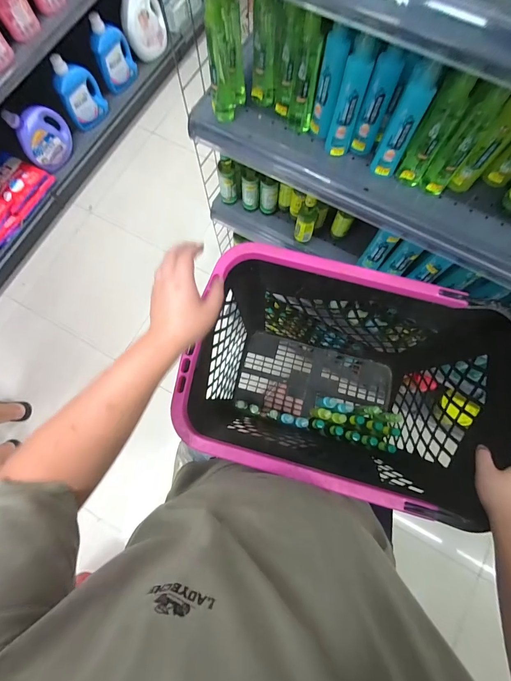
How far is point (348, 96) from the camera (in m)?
0.42
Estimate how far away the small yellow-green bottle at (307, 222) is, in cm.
65.1
